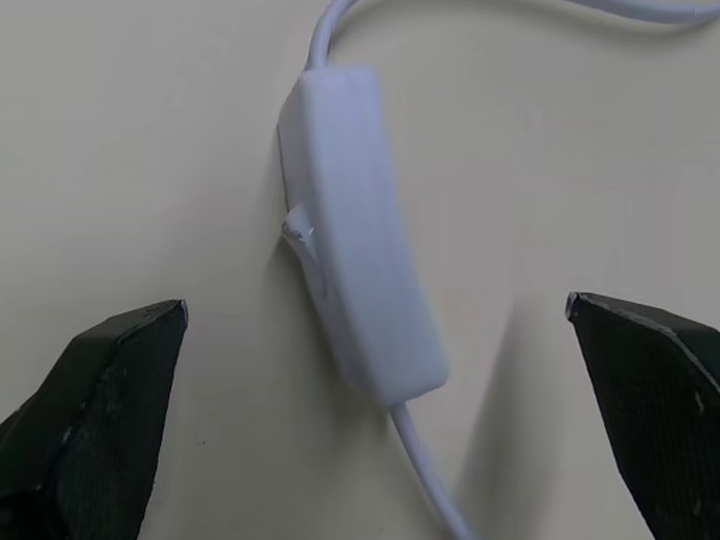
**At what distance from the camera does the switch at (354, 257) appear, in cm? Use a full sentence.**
The camera sees the switch at (354, 257) at a depth of 9.2 cm.

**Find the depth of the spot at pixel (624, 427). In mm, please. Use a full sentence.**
The spot at pixel (624, 427) is at a depth of 86 mm.

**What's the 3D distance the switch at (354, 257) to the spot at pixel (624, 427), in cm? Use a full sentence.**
Measured point to point, the switch at (354, 257) and the spot at pixel (624, 427) are 4.8 cm apart.

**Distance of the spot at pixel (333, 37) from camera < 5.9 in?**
Yes

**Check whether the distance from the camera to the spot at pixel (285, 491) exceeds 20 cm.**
No

